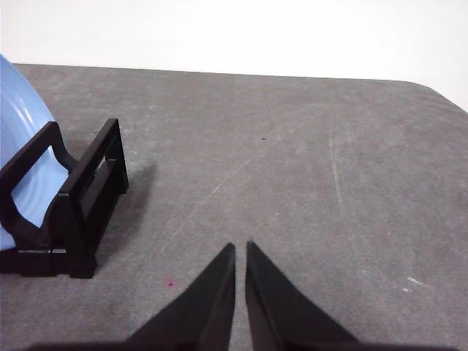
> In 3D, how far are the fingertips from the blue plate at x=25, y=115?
0.281 metres
